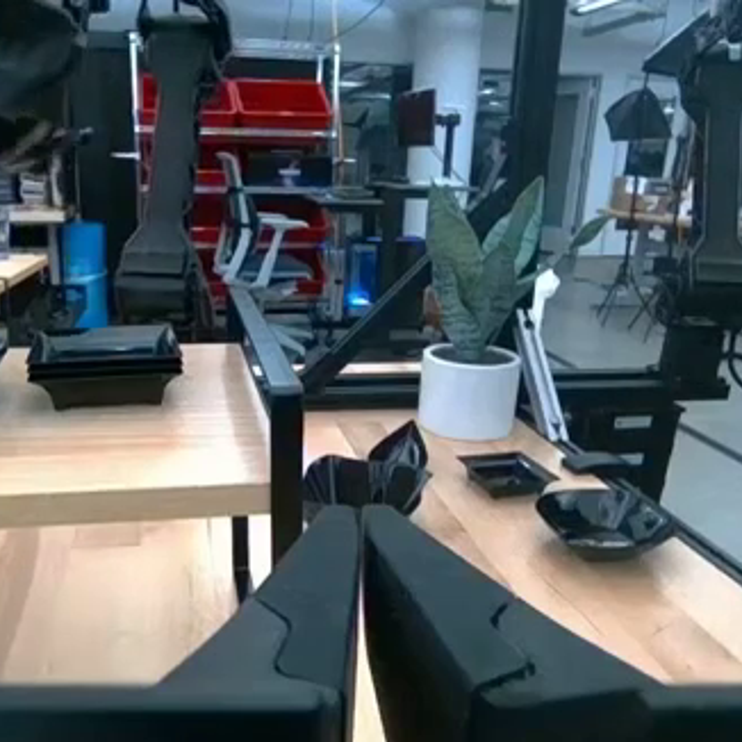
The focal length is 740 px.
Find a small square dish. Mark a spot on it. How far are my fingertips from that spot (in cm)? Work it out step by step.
Where the fingertips would meet: pixel (363, 546), depth ≈ 11.0 cm
Small square dish: pixel (508, 476), depth ≈ 60.0 cm
Ahead = object depth − fingertip depth = 60.0 − 11.0 = 49.0 cm
Right of the fingertips ≈ 16.4 cm
Down from the fingertips ≈ 2.9 cm
Total distance = √(ahead² + right² + down²) = √(49.0² + 16.4² + 2.9²) = 51.8 cm
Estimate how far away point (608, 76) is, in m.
3.925
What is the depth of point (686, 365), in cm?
83.4
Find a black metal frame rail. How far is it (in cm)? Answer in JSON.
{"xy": [281, 394], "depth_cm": 23.1}
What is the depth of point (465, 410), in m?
0.687
